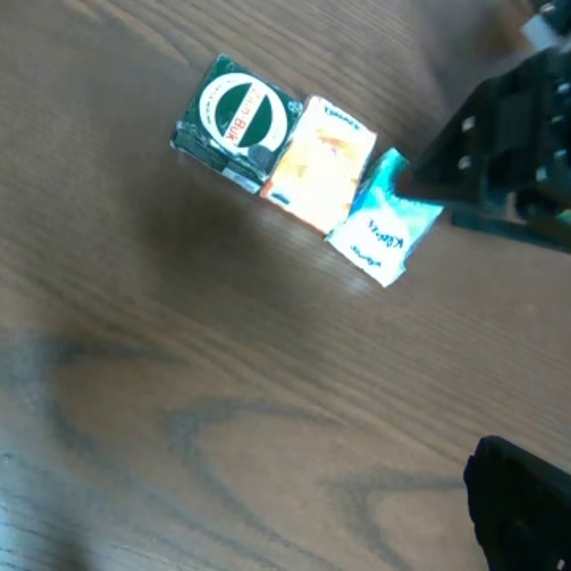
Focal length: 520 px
The straight-line distance between the gripper tips and the green packet at (237, 124) is 25cm.
